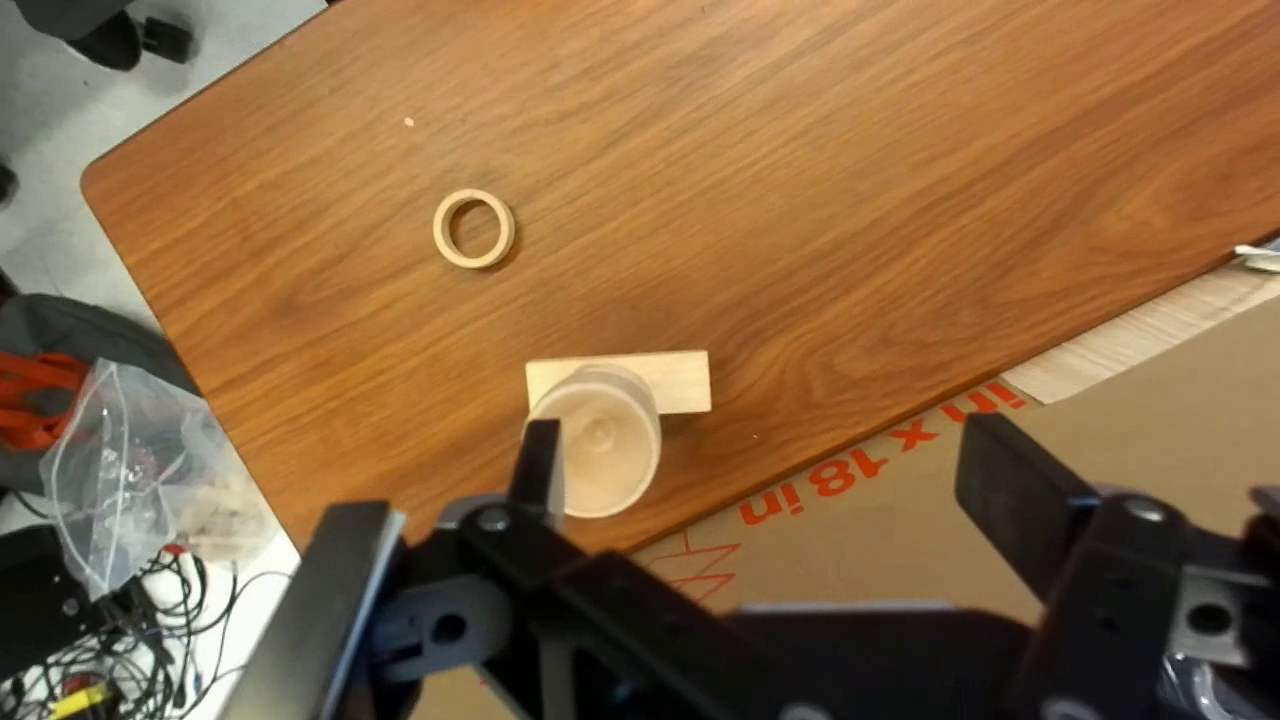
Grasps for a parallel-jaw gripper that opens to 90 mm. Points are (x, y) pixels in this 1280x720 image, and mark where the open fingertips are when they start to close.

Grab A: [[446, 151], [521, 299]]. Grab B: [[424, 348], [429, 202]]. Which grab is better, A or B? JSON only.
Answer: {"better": "A", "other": "slips"}

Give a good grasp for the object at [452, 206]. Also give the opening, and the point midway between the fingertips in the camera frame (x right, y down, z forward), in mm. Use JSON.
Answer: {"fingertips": [[472, 290], [484, 172]], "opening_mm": 62, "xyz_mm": [-85, -68, 389]}

